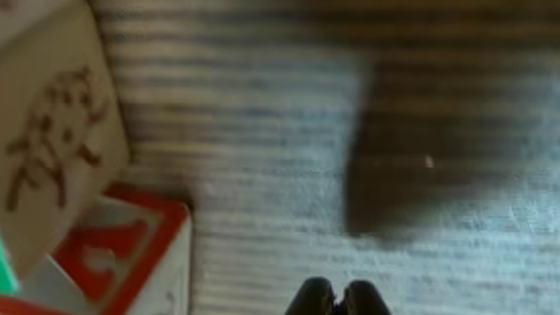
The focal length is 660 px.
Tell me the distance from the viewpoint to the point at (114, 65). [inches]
4.0 inches
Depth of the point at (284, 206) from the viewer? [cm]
10.8 centimeters
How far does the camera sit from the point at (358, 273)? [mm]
112 millimeters
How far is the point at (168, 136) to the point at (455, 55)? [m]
0.047 meters
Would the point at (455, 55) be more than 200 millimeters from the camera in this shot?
No
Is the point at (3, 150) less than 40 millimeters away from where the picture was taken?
No
